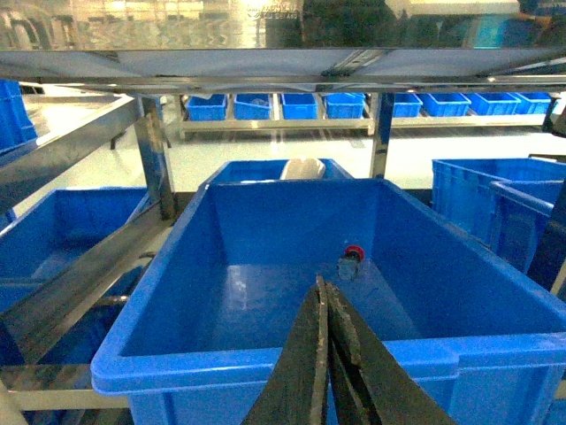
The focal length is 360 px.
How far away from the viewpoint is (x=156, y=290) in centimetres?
32.6

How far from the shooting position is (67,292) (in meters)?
0.611

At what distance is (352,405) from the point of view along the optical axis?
68 mm

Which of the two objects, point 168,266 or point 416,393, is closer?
point 416,393

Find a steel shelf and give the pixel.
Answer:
(264, 63)

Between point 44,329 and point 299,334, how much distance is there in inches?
24.46

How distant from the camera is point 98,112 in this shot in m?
0.802

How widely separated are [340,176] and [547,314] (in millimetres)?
648

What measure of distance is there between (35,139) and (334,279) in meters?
0.586

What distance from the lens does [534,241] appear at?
0.588 m

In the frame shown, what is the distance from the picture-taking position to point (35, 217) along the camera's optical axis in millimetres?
1092

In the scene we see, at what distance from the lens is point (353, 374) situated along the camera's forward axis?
7.2cm

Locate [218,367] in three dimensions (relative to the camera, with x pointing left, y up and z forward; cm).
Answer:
(4.5, -9.2, 22.3)

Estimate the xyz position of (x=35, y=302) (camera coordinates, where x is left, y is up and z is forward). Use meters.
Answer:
(0.385, -0.123, 0.536)

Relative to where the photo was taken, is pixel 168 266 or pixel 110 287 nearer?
pixel 168 266

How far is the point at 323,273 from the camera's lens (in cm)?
69.2

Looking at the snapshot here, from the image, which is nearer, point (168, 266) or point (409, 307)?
point (168, 266)

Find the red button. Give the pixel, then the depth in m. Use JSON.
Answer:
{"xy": [354, 256], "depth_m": 0.699}

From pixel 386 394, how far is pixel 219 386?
187 millimetres
